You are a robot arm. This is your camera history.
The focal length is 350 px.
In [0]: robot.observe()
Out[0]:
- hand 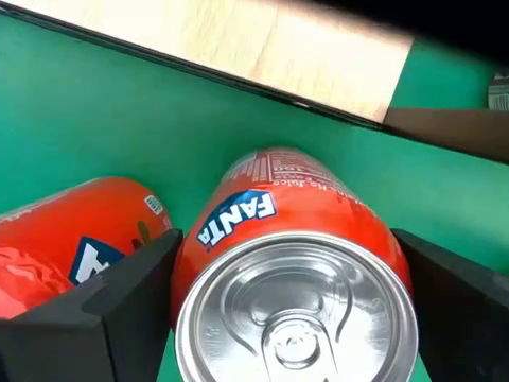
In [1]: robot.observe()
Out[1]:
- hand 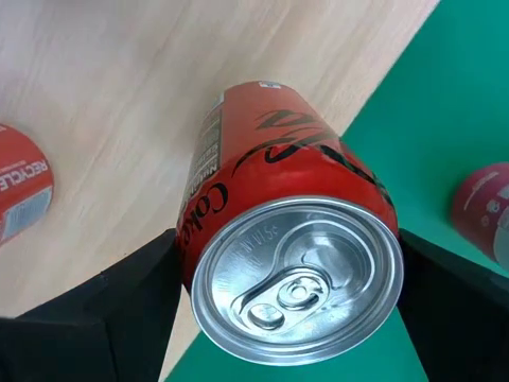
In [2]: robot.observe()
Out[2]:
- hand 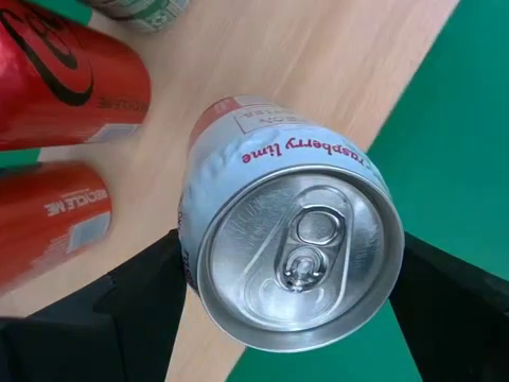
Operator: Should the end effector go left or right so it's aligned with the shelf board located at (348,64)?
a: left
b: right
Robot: b
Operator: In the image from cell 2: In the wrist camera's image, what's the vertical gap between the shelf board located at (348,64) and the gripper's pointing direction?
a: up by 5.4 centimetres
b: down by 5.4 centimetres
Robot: a
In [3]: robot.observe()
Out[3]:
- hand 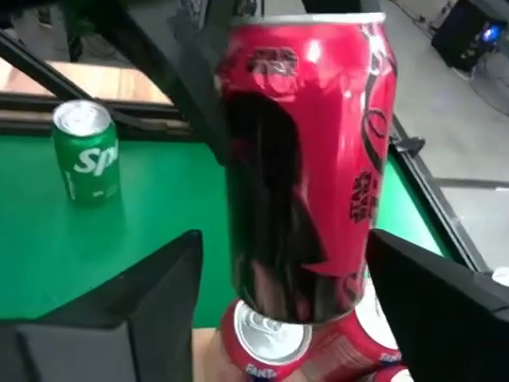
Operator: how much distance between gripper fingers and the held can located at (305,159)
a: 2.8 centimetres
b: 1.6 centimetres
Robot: a
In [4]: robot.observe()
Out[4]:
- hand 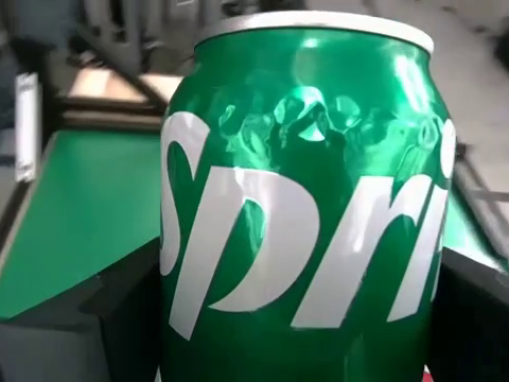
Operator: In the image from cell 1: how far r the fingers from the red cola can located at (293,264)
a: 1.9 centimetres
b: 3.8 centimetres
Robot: a
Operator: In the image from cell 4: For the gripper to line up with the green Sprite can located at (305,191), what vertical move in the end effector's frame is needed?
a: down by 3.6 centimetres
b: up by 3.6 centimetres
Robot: b
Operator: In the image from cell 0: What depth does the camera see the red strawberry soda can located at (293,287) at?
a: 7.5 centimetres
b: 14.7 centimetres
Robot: a
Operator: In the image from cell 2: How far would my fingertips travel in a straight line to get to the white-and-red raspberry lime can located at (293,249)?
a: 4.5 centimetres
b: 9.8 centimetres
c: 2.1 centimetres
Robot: c
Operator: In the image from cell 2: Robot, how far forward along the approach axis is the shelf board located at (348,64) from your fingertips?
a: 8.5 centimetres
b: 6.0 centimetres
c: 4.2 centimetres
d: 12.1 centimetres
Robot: d
